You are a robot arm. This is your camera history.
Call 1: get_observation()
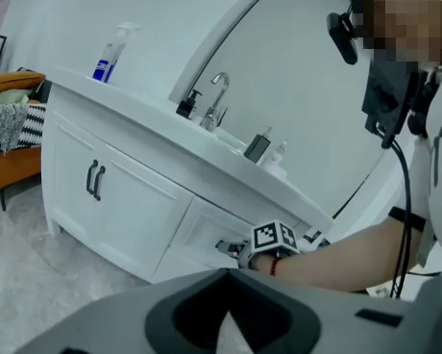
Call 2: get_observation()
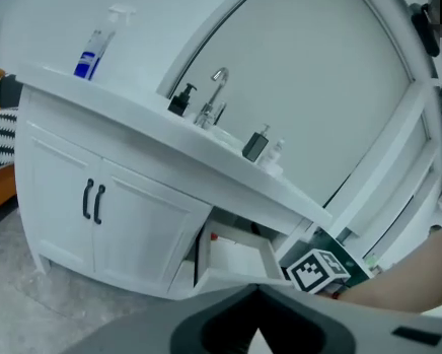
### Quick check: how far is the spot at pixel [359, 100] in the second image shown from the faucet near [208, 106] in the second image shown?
It's about 1215mm.

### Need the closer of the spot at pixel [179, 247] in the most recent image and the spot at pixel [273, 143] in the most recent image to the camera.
The spot at pixel [179, 247] in the most recent image, I think.

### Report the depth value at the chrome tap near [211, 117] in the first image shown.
It's 676mm away.

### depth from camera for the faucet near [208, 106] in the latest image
Somewhere near 689mm.

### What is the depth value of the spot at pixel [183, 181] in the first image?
It's about 363mm away.

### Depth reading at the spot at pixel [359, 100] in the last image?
It's 912mm away.

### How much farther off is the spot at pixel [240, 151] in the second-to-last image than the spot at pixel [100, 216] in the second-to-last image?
309mm more distance.

